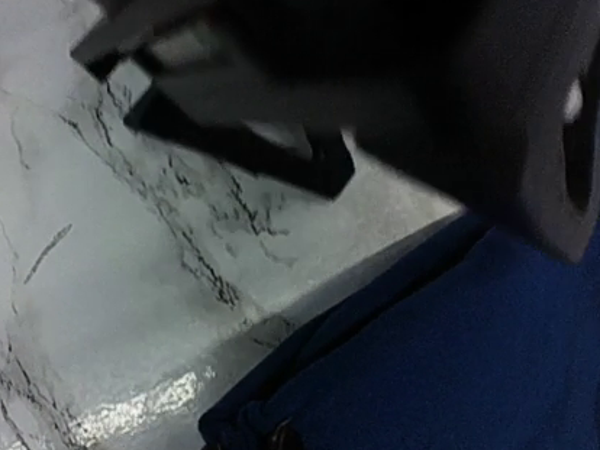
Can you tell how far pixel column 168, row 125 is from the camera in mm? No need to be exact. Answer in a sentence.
The range from the camera to pixel column 168, row 125 is 145 mm.
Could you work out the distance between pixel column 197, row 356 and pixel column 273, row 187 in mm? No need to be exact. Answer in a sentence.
In the real scene, pixel column 197, row 356 and pixel column 273, row 187 are separated by 67 mm, point to point.
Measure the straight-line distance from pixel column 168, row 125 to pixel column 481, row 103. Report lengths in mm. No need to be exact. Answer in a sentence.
Pixel column 481, row 103 lies at a distance from pixel column 168, row 125 of about 116 mm.
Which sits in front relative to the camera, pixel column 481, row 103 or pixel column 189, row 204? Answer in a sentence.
Comparing pixel column 481, row 103 with pixel column 189, row 204, the nearer to the camera is pixel column 481, row 103.
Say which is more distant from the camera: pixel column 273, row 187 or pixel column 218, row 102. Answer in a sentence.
Of the pair pixel column 273, row 187 and pixel column 218, row 102, the one farther out is pixel column 273, row 187.
